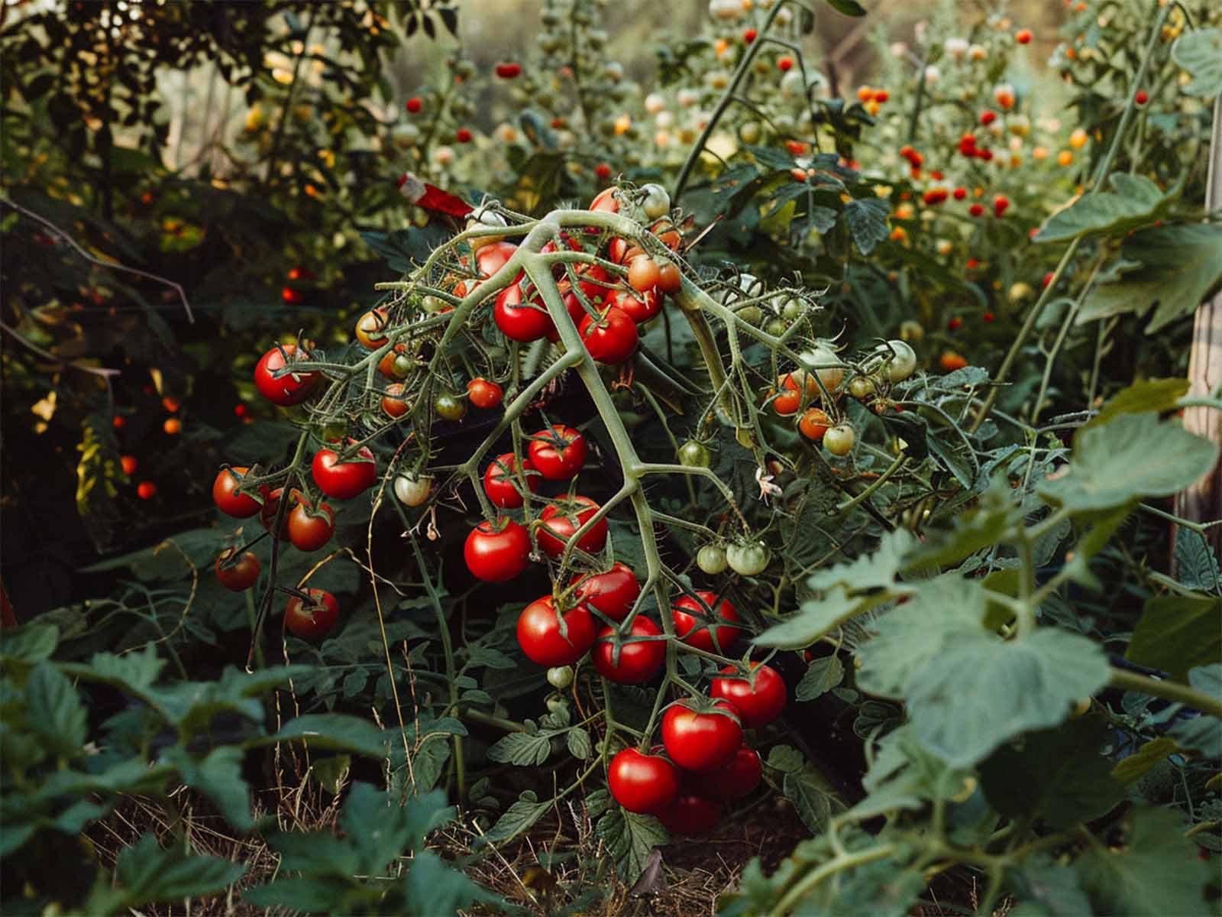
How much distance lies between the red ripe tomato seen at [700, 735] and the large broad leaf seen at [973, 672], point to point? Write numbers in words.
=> two hundred sixty-two millimetres
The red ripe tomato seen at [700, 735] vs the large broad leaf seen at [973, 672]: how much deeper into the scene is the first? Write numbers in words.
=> two hundred thirty-four millimetres
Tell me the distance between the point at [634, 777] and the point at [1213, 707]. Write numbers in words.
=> three hundred twenty-one millimetres
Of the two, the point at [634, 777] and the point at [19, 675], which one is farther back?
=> the point at [634, 777]
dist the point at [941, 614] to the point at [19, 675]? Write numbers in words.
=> four hundred sixteen millimetres
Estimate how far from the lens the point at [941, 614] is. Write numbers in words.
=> seven hundred fifteen millimetres
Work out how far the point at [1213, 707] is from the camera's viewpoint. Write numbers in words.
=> seven hundred seventy-four millimetres
